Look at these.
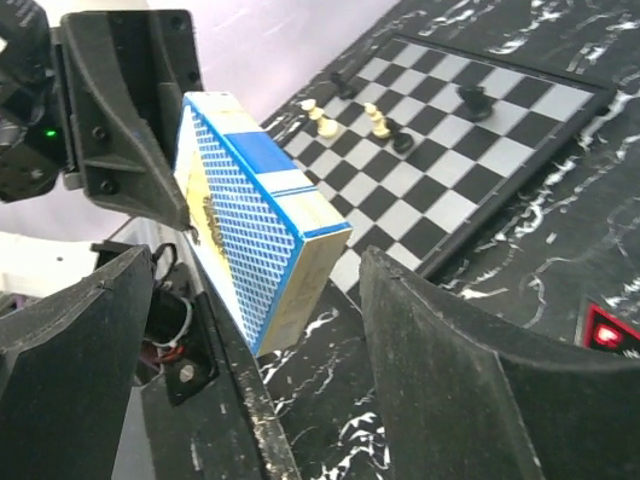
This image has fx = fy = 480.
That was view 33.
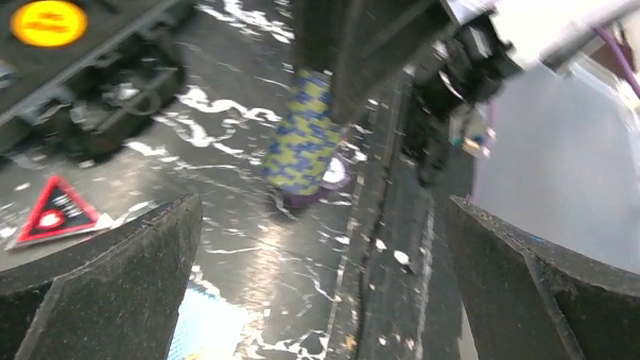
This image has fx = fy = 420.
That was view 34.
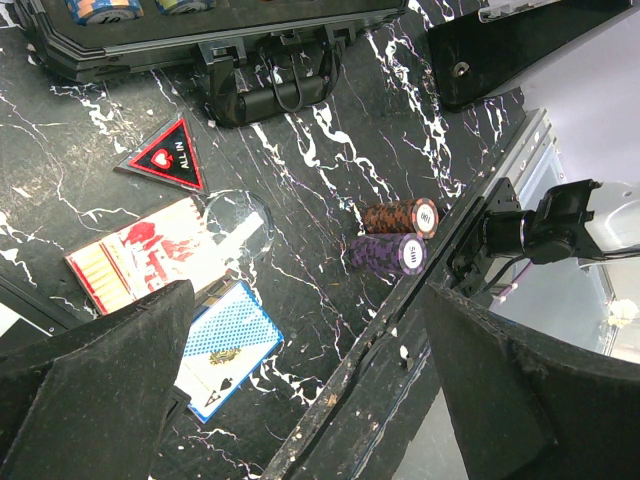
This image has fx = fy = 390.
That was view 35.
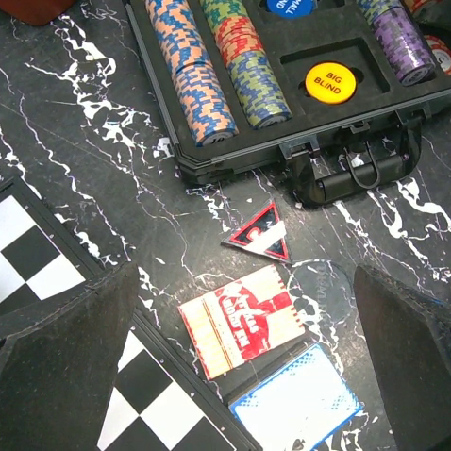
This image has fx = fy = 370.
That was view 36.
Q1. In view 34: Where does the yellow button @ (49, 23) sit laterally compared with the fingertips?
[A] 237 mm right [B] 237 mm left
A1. B

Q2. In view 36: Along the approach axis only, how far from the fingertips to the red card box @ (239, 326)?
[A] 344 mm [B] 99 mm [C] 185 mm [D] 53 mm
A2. D

